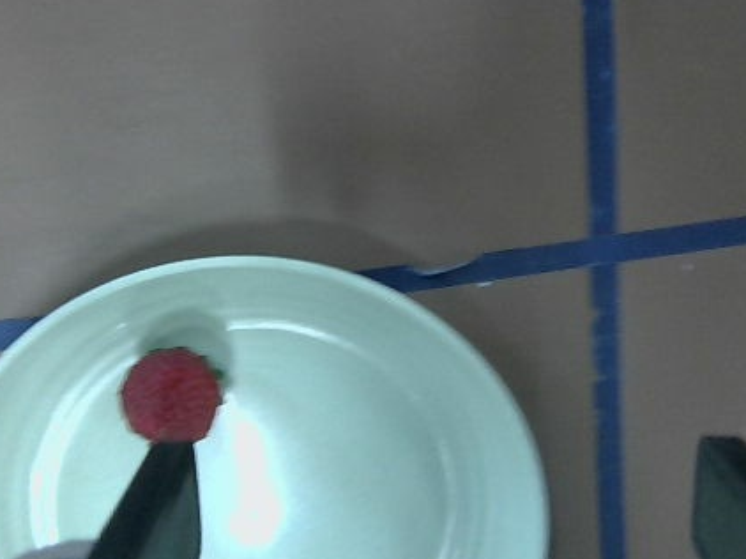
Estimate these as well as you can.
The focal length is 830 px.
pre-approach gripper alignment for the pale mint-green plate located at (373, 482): 2 cm to the left and 6 cm down
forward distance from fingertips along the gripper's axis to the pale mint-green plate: 11 cm
